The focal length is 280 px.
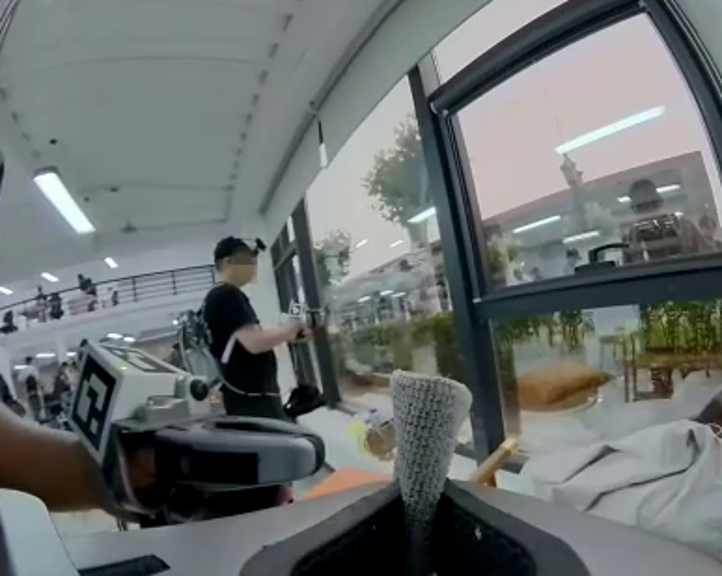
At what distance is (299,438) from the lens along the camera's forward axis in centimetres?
15.4

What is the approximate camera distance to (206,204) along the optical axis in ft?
11.154

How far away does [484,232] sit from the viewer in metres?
0.958

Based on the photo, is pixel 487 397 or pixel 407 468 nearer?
pixel 407 468

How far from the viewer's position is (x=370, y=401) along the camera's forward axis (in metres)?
1.970

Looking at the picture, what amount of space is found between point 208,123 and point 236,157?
22.59 inches

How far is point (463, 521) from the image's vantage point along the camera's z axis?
0.203 ft

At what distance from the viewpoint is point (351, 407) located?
207.3cm

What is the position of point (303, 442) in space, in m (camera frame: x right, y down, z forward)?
(-0.037, 0.090, 0.153)

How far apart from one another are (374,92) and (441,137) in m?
0.533

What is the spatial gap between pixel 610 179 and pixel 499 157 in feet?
1.279

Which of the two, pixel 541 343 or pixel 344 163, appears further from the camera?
pixel 344 163

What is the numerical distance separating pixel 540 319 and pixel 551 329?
53 mm

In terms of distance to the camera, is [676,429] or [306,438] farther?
[676,429]

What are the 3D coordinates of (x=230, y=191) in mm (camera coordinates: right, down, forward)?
(-1562, -1172, 3349)

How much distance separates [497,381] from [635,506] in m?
0.673

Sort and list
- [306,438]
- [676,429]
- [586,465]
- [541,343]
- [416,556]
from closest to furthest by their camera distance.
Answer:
[416,556]
[306,438]
[676,429]
[586,465]
[541,343]

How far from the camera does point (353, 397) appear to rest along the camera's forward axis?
2211mm

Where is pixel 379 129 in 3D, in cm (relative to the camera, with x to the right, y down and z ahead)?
(7.0, -81.4, 140.3)

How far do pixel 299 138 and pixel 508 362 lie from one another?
86.10 inches

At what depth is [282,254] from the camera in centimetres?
293.8

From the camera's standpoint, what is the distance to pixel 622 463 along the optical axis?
0.421 m

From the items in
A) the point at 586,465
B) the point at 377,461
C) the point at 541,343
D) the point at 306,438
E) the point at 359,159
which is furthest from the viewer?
the point at 359,159
